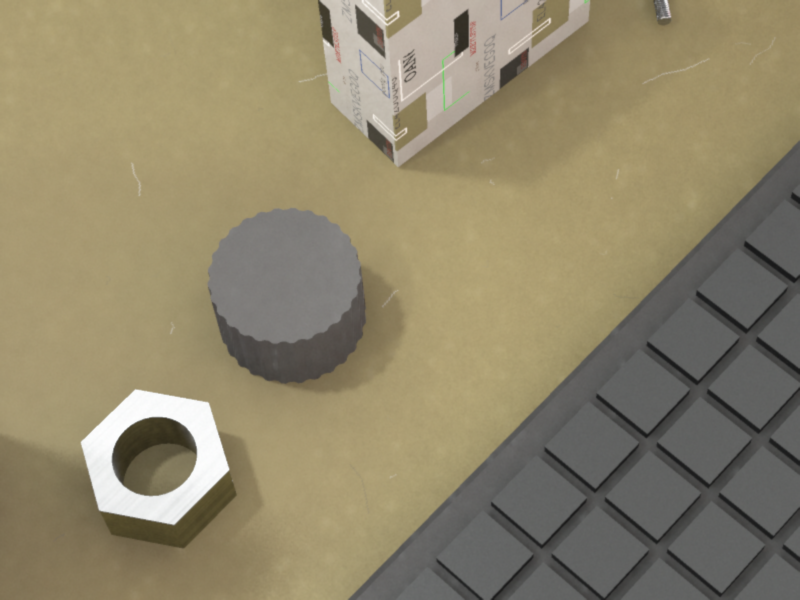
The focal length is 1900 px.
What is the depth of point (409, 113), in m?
0.49
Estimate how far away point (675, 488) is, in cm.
44.7
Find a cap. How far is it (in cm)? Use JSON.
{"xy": [288, 295], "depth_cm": 46.7}
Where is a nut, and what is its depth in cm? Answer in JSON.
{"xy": [141, 433], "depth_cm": 46.7}
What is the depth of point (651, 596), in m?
0.43
